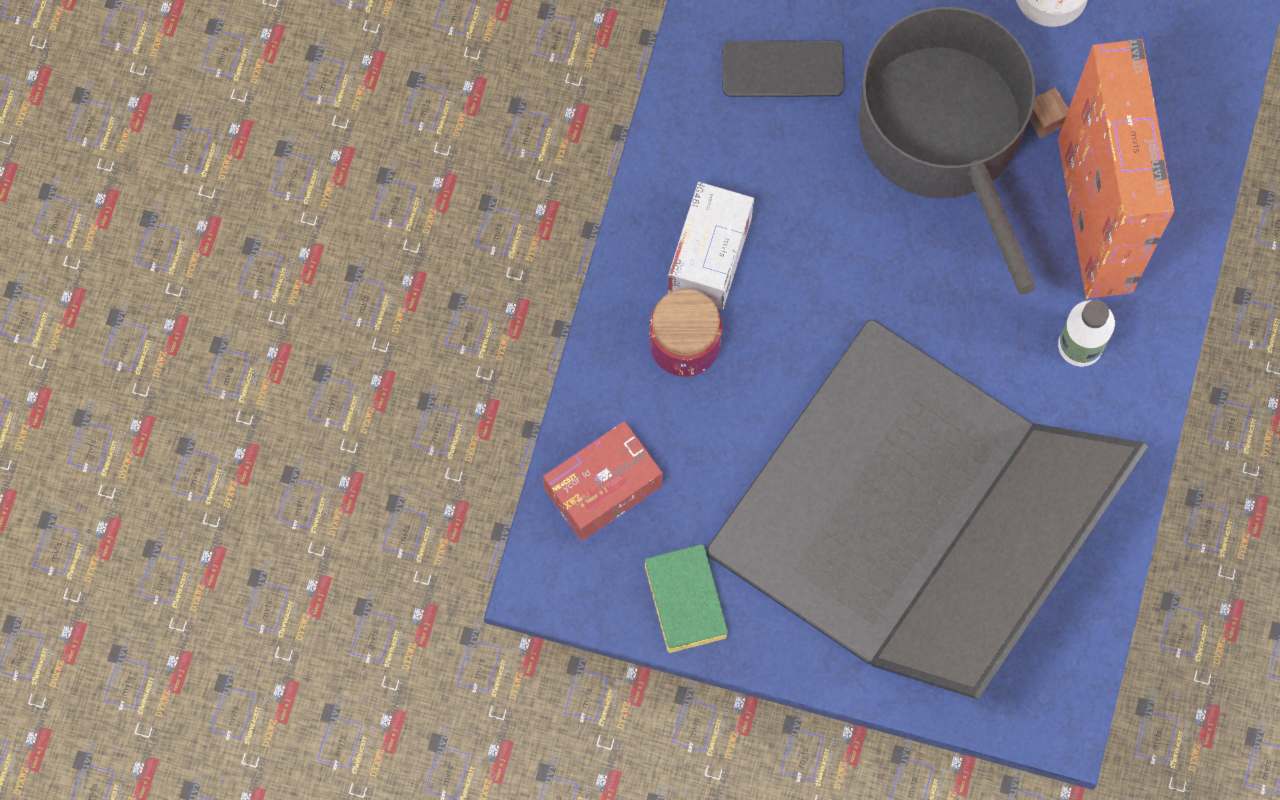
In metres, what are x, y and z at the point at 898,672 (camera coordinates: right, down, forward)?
(0.289, 0.305, 3.477)

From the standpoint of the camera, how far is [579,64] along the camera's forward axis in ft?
14.57

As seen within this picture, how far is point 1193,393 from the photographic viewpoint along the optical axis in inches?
169.74

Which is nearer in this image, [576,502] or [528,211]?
[576,502]

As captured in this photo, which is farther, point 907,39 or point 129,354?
point 129,354

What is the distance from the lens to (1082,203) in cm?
360.3

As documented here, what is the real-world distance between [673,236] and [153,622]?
3.338ft

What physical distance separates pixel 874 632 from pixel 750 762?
68.4 centimetres

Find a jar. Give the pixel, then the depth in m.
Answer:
(685,332), 3.545 m

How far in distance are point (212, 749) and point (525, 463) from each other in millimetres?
575

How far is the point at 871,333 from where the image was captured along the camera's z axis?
11.919 feet

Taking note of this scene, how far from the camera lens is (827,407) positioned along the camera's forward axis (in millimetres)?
3609

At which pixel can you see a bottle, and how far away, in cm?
(1086, 333), 353.9 cm

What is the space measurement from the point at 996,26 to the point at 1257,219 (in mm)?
894

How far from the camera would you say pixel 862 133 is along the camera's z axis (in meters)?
3.69

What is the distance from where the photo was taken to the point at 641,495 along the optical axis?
11.700ft

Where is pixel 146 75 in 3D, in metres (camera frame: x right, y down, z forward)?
(-0.704, -0.463, 4.438)

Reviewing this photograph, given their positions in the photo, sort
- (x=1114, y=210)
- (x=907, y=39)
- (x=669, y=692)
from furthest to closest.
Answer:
(x=669, y=692) > (x=907, y=39) > (x=1114, y=210)

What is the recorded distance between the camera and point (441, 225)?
4.38m
